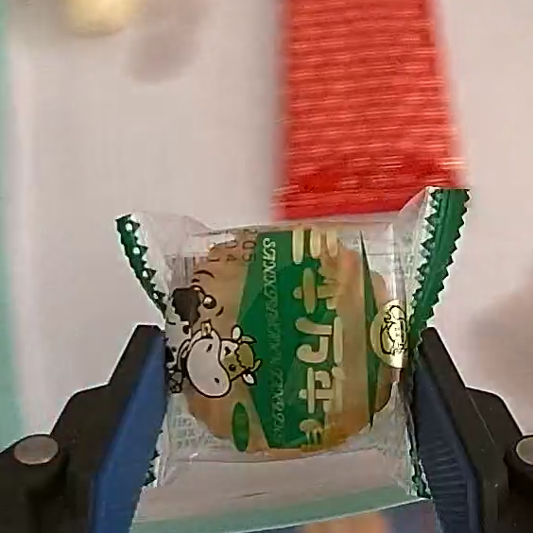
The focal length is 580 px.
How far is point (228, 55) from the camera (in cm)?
21.3
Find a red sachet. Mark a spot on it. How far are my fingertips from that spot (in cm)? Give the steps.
Where the fingertips would meet: pixel (280, 344), depth ~ 12.9 cm
Red sachet: pixel (365, 119), depth ~ 18.7 cm
Forward = object depth - fingertip depth = 18.7 - 12.9 = 5.8 cm
Right of the fingertips ~ 2.8 cm
Down from the fingertips ~ -5.7 cm
Total distance = sqrt(forward**2 + right**2 + down**2) = sqrt(5.8**2 + 2.8**2 + (-5.7)**2) = 8.6 cm
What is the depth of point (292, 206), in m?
0.185
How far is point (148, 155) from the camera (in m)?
0.204
